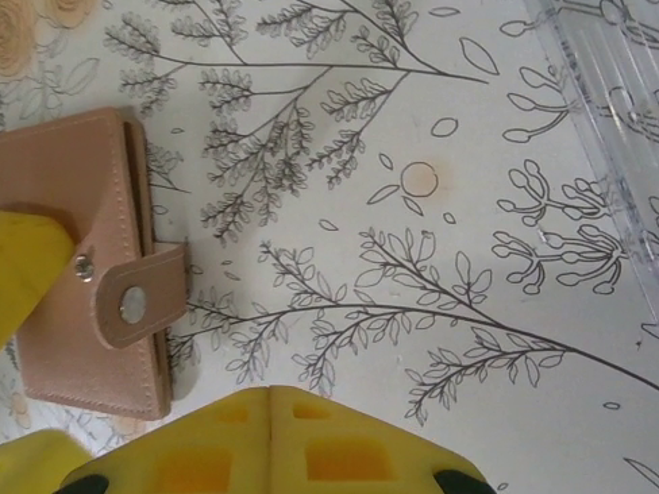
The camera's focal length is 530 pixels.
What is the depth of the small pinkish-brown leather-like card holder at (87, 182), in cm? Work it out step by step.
Actual size ≈ 10.6 cm
Edges: (71, 116), (119, 413)
Size in pixels = sqrt((119 - 71)^2 + (413 - 116)^2) = 301 px
Depth = focal length * actual size / size in pixels = 530 * 10.6 / 301 = 18.7 cm
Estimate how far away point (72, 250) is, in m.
0.182
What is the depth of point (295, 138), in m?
0.146
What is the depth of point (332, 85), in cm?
13.8
